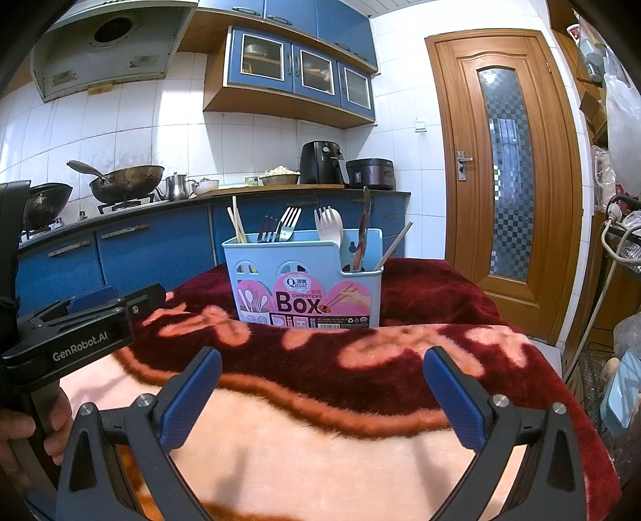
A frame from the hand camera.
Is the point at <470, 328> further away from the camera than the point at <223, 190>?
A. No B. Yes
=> A
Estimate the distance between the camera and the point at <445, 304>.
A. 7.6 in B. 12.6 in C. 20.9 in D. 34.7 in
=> B
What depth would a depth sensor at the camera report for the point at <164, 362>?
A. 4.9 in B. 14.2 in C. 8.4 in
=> C
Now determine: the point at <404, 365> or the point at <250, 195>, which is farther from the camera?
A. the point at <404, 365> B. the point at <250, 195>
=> B
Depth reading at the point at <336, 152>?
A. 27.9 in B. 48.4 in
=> B
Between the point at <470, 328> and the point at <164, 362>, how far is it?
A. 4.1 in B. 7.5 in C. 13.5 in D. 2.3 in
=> C
